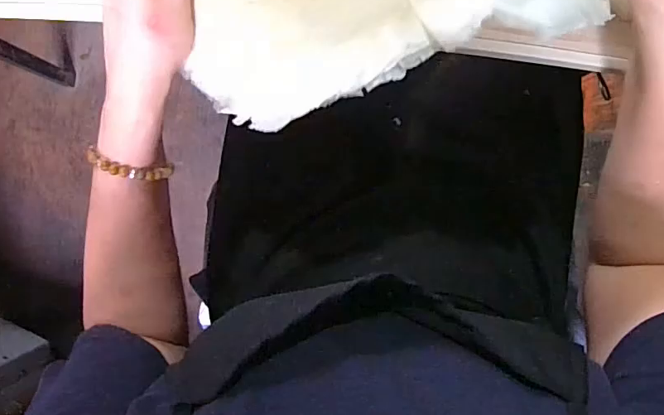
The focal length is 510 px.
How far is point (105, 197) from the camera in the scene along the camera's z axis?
30.5 centimetres

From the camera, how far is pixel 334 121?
23.03 inches

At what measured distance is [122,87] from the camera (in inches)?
10.96

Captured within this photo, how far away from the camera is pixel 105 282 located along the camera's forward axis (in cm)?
33.0

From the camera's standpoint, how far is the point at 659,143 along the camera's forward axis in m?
0.271

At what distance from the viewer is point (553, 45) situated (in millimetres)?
326

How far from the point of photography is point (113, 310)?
0.341 meters

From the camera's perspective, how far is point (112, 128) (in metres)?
0.288
